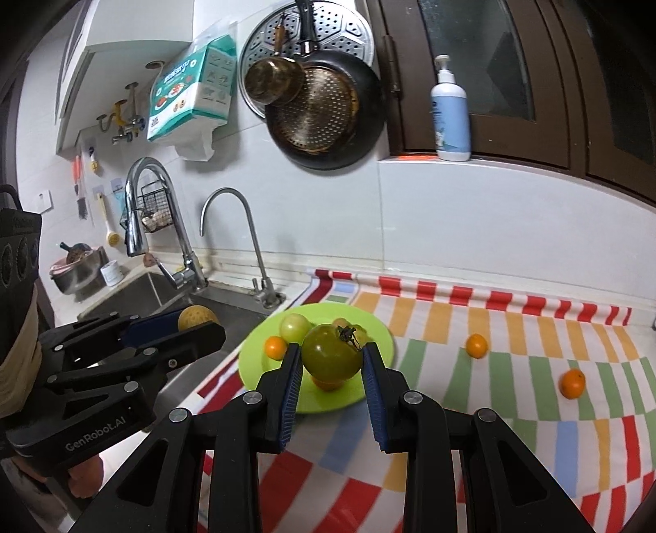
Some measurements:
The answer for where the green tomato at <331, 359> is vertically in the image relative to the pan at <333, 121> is down.
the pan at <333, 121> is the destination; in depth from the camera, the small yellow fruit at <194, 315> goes farther
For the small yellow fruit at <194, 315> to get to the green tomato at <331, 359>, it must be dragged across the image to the right.
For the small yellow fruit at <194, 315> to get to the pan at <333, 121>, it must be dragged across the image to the right.
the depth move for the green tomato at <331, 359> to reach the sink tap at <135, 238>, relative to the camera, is farther
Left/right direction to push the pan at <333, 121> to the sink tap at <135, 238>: left.
